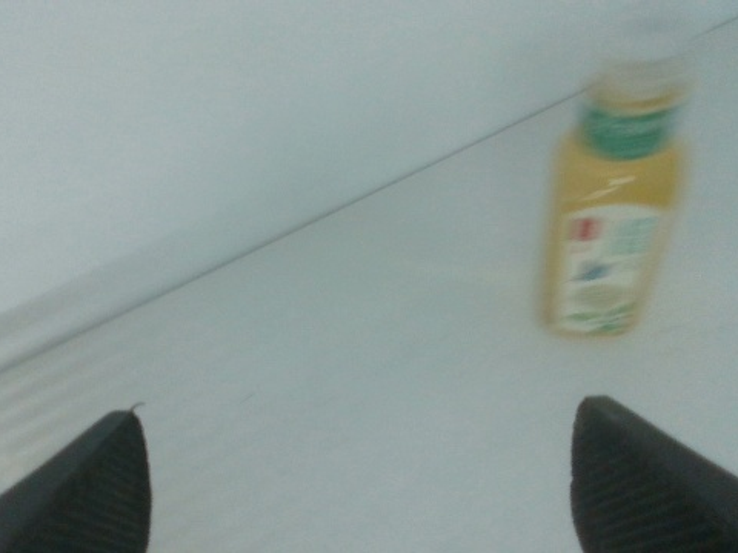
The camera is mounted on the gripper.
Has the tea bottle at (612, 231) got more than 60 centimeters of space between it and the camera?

no

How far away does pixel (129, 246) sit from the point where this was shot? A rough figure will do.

about 48 centimeters

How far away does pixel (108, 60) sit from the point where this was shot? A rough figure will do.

about 37 centimeters

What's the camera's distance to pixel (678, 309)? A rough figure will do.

about 45 centimeters

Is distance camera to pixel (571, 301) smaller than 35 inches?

yes

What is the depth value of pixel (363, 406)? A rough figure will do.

about 44 centimeters

